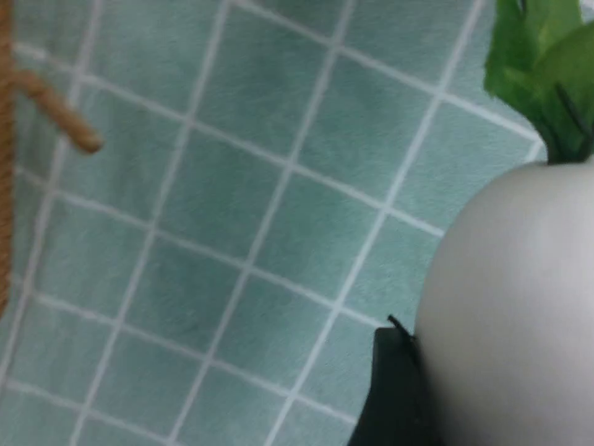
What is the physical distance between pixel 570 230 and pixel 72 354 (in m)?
0.226

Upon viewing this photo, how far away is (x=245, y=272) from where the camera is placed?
23.0cm

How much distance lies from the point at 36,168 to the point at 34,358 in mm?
87

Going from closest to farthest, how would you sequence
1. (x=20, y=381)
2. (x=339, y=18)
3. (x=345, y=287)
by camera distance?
(x=339, y=18) → (x=345, y=287) → (x=20, y=381)

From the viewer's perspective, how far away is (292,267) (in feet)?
0.745

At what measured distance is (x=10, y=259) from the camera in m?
0.241

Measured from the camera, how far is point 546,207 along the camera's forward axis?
87mm

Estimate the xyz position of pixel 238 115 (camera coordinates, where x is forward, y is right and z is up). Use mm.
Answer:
(213, -22, 41)

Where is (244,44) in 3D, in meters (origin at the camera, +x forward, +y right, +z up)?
(0.206, -0.019, 0.065)

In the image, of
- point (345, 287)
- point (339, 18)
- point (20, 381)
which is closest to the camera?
point (339, 18)

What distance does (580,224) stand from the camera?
8.3 centimetres

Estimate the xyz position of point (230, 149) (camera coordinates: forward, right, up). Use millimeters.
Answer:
(217, -26, 28)

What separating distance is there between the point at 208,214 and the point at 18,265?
3.39 inches

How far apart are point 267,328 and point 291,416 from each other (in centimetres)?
4.3

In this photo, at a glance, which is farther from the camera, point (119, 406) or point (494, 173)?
point (119, 406)

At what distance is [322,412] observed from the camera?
0.799ft

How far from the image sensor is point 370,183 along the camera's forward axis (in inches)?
8.42

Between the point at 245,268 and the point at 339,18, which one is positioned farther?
the point at 245,268

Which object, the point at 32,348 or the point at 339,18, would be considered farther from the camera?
the point at 32,348

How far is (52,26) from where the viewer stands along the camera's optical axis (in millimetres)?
213

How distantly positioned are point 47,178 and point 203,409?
0.118 metres

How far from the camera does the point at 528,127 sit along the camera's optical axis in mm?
201

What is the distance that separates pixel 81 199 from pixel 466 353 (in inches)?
7.26
